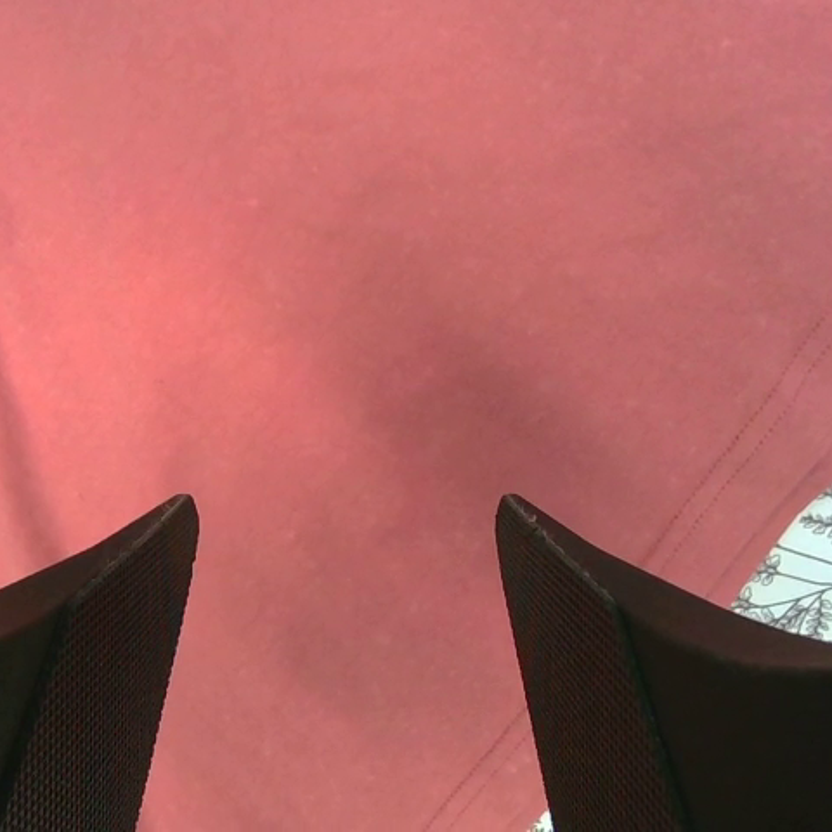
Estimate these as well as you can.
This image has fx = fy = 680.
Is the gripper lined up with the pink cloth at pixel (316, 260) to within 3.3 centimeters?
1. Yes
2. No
1. Yes
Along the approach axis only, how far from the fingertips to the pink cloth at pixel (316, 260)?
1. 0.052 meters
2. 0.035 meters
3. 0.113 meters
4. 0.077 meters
3. 0.113 meters
